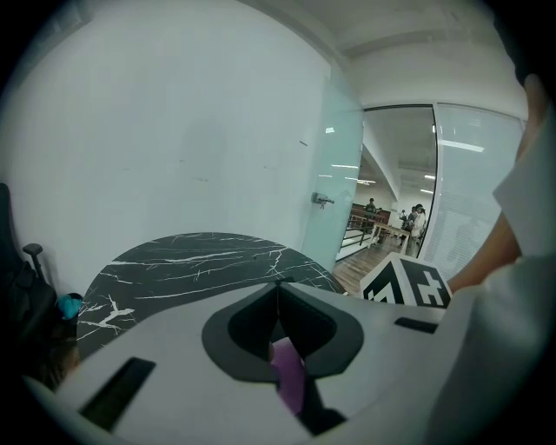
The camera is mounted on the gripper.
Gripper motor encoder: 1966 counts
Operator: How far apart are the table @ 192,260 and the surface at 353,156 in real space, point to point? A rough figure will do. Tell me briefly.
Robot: About 1.66 m, straight-line.
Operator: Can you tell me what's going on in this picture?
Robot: A fisheye wrist or gripper camera looks out over a dark, white-veined surface in a white-walled room, with an open glass door leading to another area where people can be seen.
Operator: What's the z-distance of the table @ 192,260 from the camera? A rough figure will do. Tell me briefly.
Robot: Its depth is about 0.40 m.
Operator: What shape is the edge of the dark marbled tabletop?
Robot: Its far edge looks curved and rounded.
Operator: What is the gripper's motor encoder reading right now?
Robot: 1966 counts
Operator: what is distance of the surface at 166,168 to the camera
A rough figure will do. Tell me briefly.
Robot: I'd say 0.49 m.
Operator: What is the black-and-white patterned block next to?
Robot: It is next to someone's arm, on the right side of the view.
